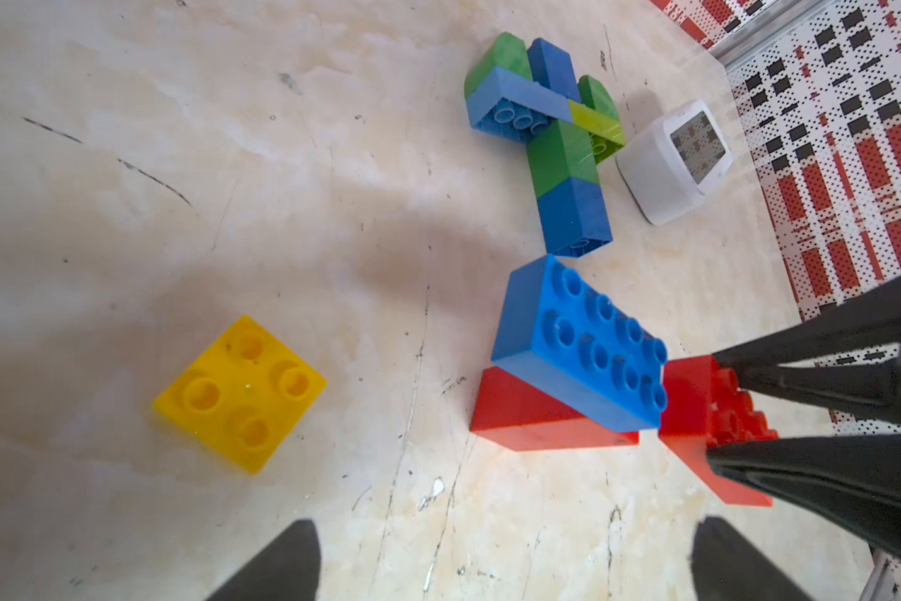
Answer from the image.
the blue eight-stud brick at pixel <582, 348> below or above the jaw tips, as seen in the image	above
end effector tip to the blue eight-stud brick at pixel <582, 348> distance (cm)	5.7
